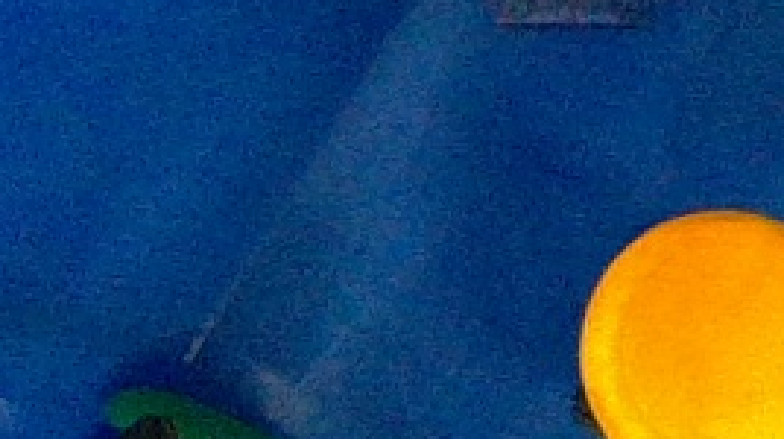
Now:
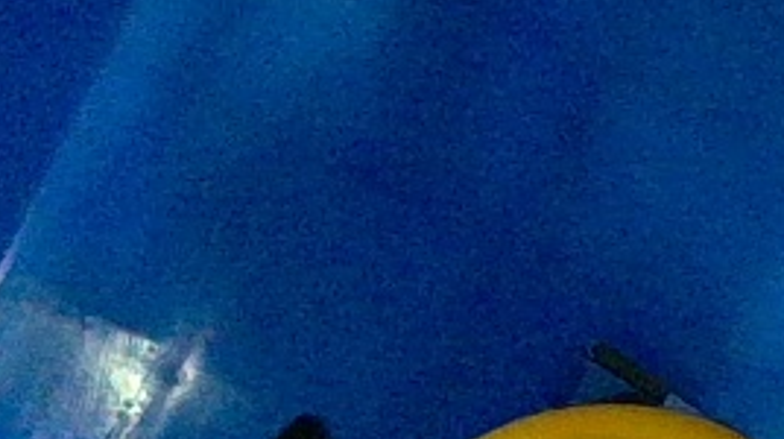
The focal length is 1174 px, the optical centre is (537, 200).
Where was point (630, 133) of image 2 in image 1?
[709, 140]
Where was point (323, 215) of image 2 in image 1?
[504, 180]
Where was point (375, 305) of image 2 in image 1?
[537, 240]
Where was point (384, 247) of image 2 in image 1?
[544, 203]
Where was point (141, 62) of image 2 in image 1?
[387, 76]
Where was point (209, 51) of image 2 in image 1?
[432, 71]
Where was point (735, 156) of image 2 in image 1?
[778, 159]
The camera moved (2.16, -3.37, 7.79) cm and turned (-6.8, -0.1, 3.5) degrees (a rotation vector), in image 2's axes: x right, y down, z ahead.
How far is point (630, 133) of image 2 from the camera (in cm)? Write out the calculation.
Match in image 1: (709, 140)
Lens distortion: small
With the camera's turn undone = (709, 140) rotated by (6.8, 0.1, -3.5) degrees = (705, -12)
Shift in y = -12 - 133 = -145 px
Pixels from centre = -12 - 200 = -212 px
Depth = (focal length × move down - pixels from centre × move ahead) / shift = (1174 × (-3.37) - (-212) × 7.79) / (-145) = (-3956.38 - (-1651.48)) / (-145) = -2304.9 / (-145) = 15.9 cm
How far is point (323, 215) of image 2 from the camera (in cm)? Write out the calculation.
Match in image 1: (504, 180)
Lens distortion: small
With the camera's turn undone = (504, 180) rotated by (6.8, 0.1, -3.5) degrees = (500, 42)
Shift in x = 500 - 323 = 177 px
Pixels from centre = 500 - 537 = -37 px
Depth = (focal length × move right - pixels from centre × move ahead) / shift = (1174 × 2.16 - (-37) × 7.79) / 177 = (2535.84 - (-288.23)) / 177 = 2824.07 / 177 = 16.0 cm
